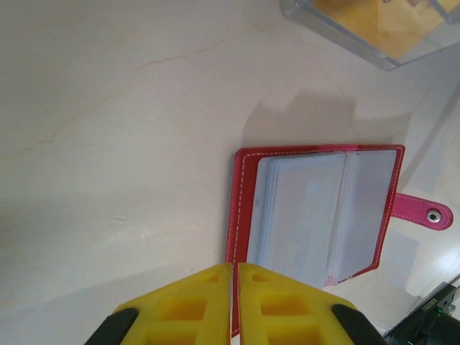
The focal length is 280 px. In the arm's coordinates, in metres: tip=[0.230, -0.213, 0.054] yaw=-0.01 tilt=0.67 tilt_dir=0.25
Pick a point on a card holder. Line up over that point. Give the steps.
Card holder: pixel (316, 209)
Where the gripper would land: (180, 232)
Offset right in the image: about 0.078 m
Offset up in the image: about -0.007 m (as if seen from straight overhead; perspective puts the point's pixel above the landing spot)
Image right, in the arm's axes = (cos(yaw), sin(yaw)) = (cos(-0.01), sin(-0.01)) = (1.000, -0.010)
Image up, in the arm's axes = (-sin(yaw), cos(yaw)) = (0.010, 1.000)
Move = offset right * image right + offset up * image up = 0.078 * (1.000, -0.010) + (-0.007) * (0.010, 1.000) = (0.078, -0.008) m
New position = tip + move = (0.230, -0.213) + (0.078, -0.008) = (0.308, -0.221) m
Distance to move = sqrt(0.078^2 + (-0.008)^2) = 0.078 m
Lined up before moving (within 0.02 m)? 0.078 >= 0.02, so no
